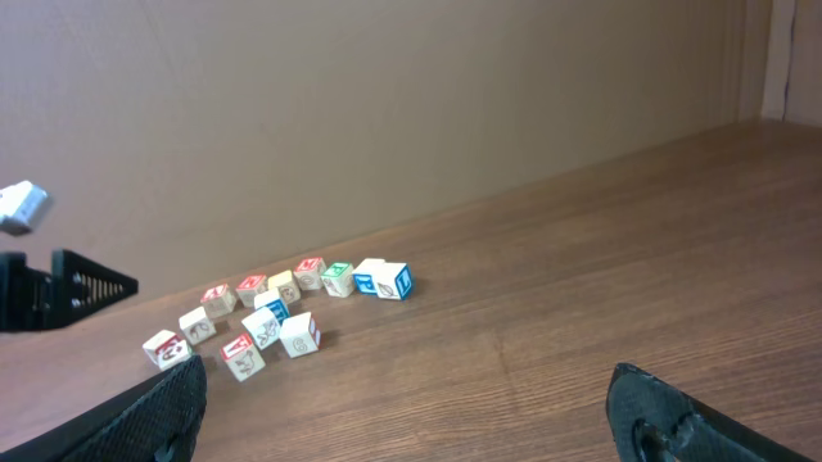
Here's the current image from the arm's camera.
Q1. need to line the fingers up with the cube at [301, 331], which way, left or right?
A1. left

